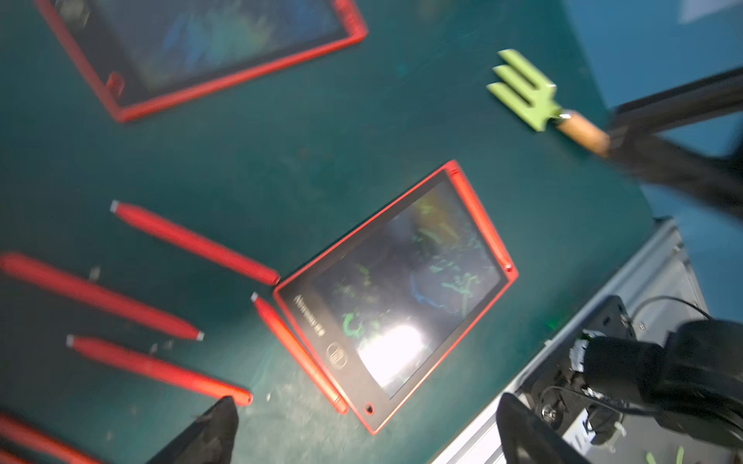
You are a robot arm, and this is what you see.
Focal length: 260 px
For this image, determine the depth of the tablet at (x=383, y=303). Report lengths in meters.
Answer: roughly 0.237 meters
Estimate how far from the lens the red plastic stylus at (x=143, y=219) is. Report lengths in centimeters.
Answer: roughly 18.1 centimeters
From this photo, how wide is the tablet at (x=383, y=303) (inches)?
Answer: roughly 5.7 inches
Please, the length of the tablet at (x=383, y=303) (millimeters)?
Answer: roughly 225 millimeters
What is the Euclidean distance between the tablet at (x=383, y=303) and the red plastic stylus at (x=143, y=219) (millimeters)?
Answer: roughly 191 millimeters
